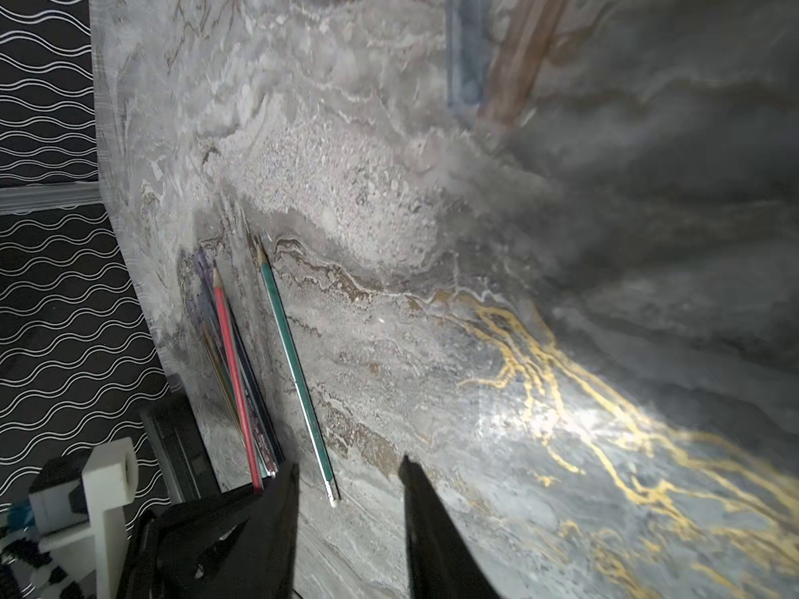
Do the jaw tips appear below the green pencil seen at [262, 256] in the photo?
yes

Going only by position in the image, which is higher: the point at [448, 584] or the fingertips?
the fingertips

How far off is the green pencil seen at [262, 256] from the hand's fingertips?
about 16.2cm

